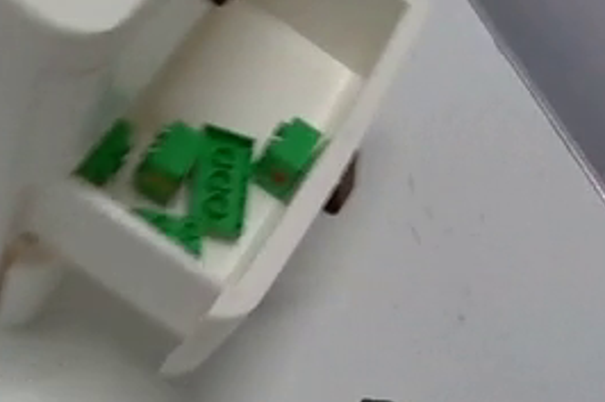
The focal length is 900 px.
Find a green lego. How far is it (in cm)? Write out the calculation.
Pixel: (167, 162)
Edges: (146, 195), (191, 127)
Apparent size = sqrt((191 - 146)**2 + (195 - 127)**2) = 82 px
Actual size ~ 4.3 cm
Depth = focal length * actual size / apparent size = 900 * 4.3 / 82 = 47.2 cm
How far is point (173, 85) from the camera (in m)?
0.52
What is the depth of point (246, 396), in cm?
54.5
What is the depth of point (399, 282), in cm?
61.6
